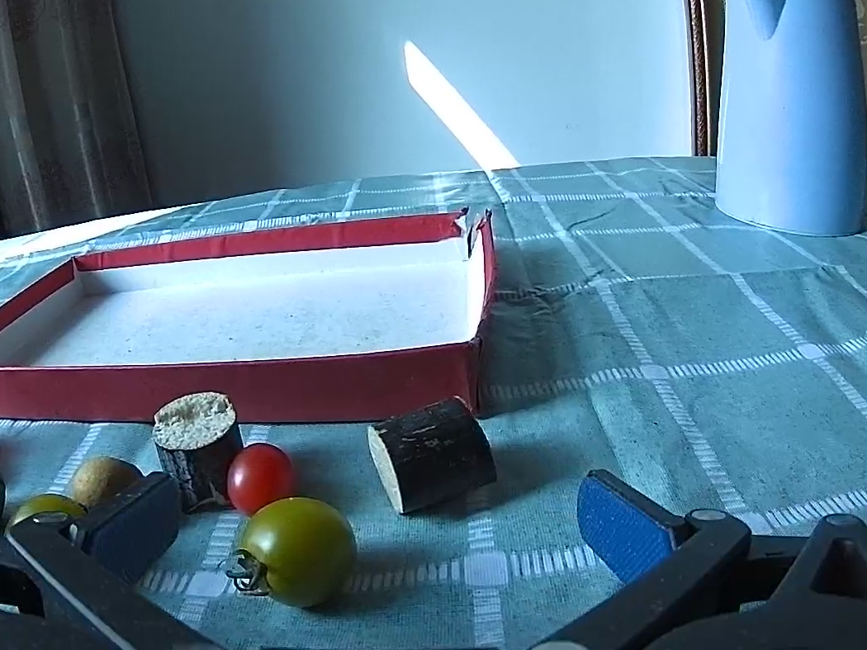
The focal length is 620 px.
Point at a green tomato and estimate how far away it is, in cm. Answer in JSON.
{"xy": [296, 549], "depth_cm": 16.3}
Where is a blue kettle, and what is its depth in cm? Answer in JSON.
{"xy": [792, 120], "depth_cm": 38.8}
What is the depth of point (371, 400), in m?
0.256
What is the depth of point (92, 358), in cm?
35.3
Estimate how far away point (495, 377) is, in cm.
28.3
